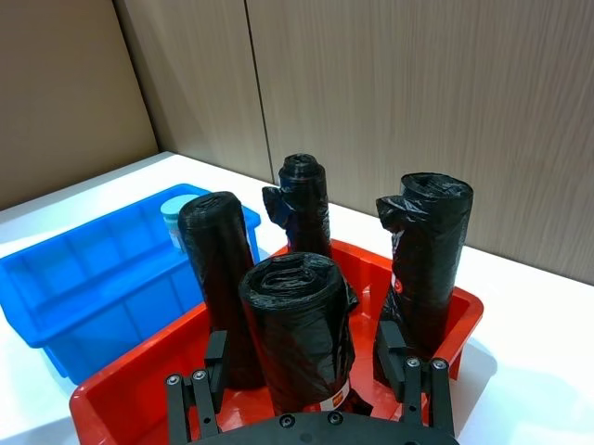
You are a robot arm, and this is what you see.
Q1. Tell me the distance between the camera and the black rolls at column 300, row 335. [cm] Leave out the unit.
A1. 16.1

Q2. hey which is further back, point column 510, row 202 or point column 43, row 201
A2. point column 43, row 201

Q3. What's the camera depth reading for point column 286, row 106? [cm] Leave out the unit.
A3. 55.4

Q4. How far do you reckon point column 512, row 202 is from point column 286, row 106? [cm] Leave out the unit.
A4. 33.5

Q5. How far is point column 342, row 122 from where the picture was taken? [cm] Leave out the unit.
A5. 49.4

